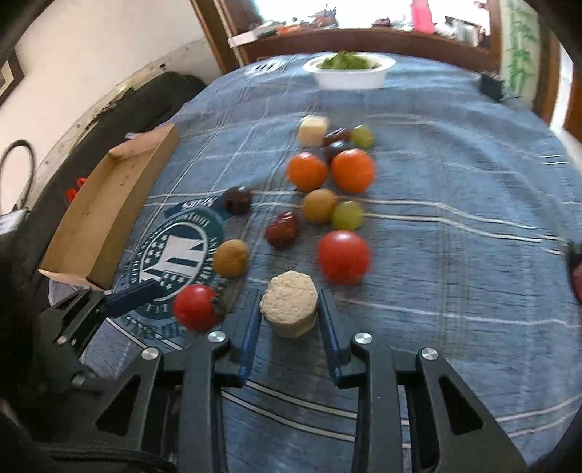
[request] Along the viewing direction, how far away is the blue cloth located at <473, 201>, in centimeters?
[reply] 14.2 centimeters.
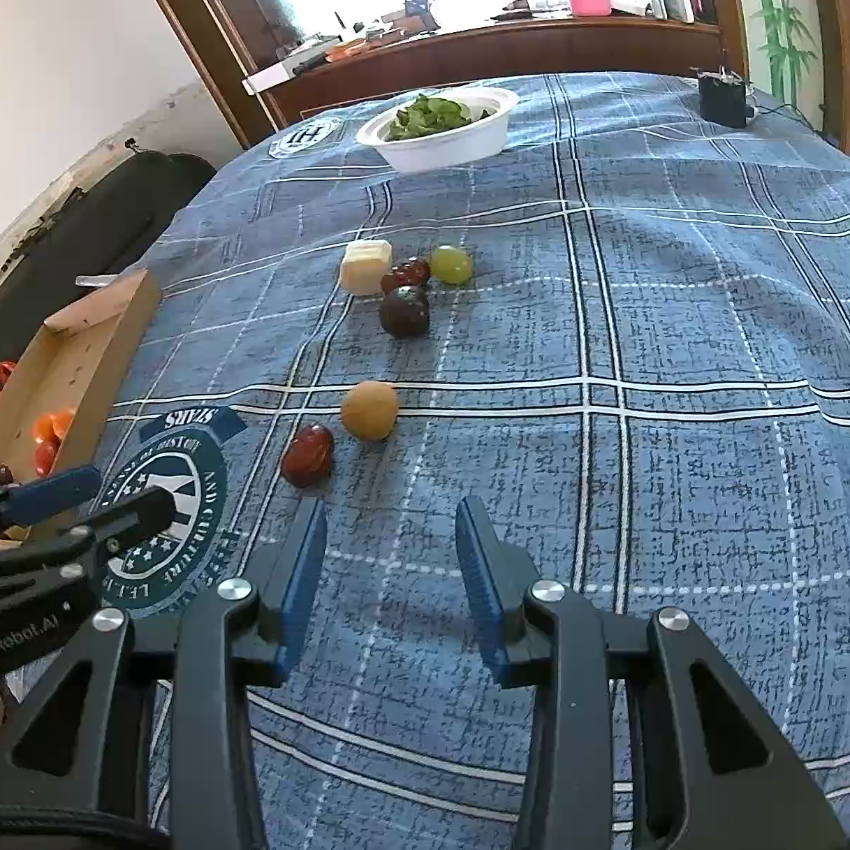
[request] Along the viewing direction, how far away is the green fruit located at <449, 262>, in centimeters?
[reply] 23.4 centimeters.
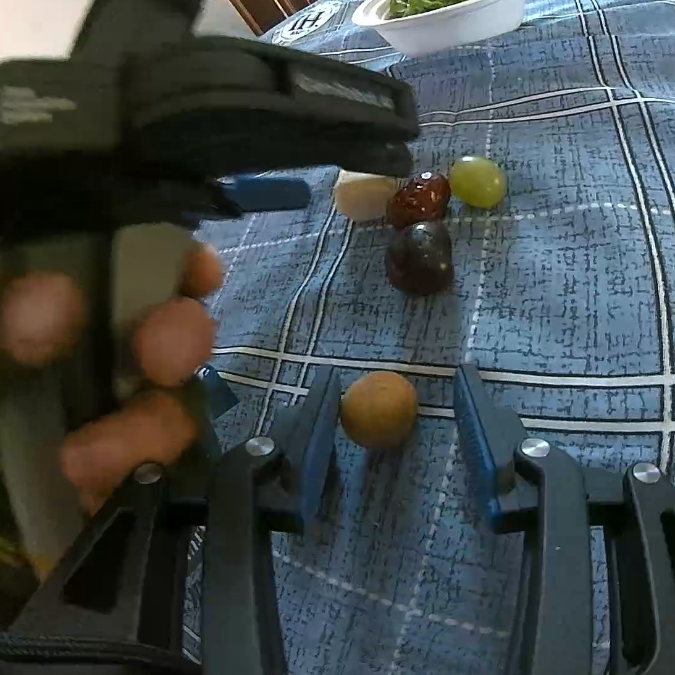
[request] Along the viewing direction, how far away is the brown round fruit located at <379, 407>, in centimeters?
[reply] 11.4 centimeters.
